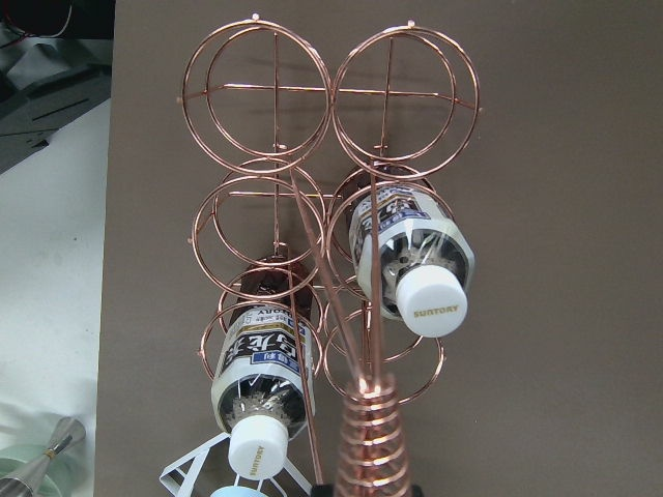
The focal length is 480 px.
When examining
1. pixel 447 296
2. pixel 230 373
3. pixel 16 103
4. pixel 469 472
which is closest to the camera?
pixel 447 296

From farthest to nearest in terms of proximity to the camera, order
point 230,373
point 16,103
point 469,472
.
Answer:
point 469,472 > point 16,103 > point 230,373

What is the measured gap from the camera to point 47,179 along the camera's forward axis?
52.9 cm

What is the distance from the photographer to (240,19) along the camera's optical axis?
0.39 meters

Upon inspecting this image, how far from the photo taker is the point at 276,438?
0.842 ft

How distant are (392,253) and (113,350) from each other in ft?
1.15

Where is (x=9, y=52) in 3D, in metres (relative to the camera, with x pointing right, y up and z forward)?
(-0.325, 0.201, 0.483)

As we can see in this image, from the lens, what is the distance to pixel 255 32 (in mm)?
388

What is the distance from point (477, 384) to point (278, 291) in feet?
0.74

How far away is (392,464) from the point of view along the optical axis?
0.18m

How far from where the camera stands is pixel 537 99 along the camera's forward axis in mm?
388

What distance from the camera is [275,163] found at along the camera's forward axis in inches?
16.44

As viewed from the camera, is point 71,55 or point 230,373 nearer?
point 230,373

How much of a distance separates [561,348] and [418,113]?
25.7 cm

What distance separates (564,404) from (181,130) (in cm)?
43.9

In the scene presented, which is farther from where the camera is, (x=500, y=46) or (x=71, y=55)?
(x=71, y=55)

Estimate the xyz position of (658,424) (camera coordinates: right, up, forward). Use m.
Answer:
(0.319, -0.169, 0.468)

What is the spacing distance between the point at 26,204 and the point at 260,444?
0.45m

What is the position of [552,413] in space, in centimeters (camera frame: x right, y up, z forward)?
(21.7, -16.0, 47.3)

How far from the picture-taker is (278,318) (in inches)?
13.15

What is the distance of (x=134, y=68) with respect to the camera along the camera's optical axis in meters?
0.40

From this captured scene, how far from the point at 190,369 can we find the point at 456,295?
1.096 feet
